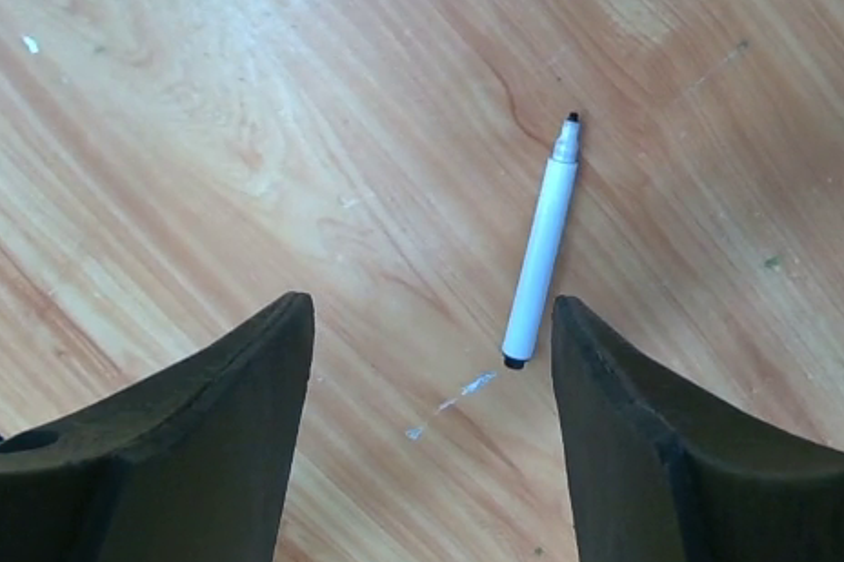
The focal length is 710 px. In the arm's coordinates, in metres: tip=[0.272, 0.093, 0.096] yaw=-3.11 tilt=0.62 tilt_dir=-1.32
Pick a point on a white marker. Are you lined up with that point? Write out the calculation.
White marker: at (544, 242)
Where the gripper would land if it went straight down: (479, 215)
Offset right in the image ≈ 0.022 m
Offset up in the image ≈ -0.006 m
Image right, in the arm's axes = (cos(yaw), sin(yaw)) = (cos(-3.11), sin(-3.11)) = (-1.000, -0.032)
Image up, in the arm's axes = (-sin(yaw), cos(yaw)) = (0.032, -1.000)
Move = offset right * image right + offset up * image up = 0.022 * (-1.000, -0.032) + (-0.006) * (0.032, -1.000) = (-0.022, 0.005) m
Goal = tip + move = (0.272, 0.093) + (-0.022, 0.005) = (0.250, 0.098) m
Distance to move = sqrt((-0.022)^2 + 0.005^2) = 0.023 m
Lined up (within 0.02 m)? 0.023 >= 0.02, so no
